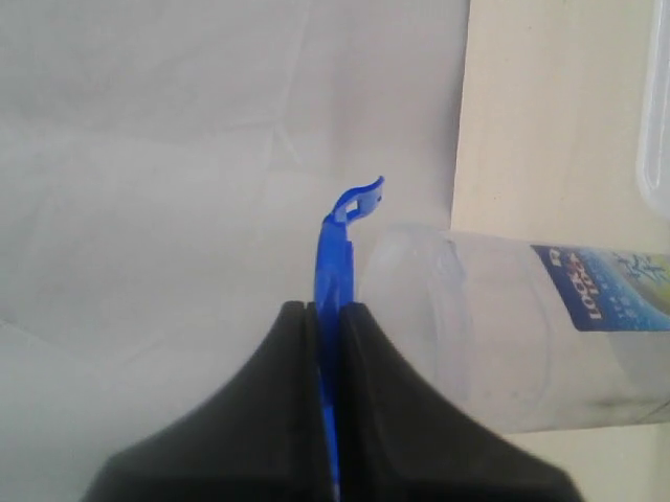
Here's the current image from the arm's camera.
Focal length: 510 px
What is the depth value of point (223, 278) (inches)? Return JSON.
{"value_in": 18}

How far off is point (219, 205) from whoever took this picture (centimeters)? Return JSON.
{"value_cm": 47}

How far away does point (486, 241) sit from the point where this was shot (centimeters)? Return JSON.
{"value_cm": 19}

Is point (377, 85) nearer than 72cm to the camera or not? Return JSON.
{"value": true}

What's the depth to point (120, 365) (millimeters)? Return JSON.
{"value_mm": 452}

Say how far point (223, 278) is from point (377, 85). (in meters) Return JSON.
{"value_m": 0.23}

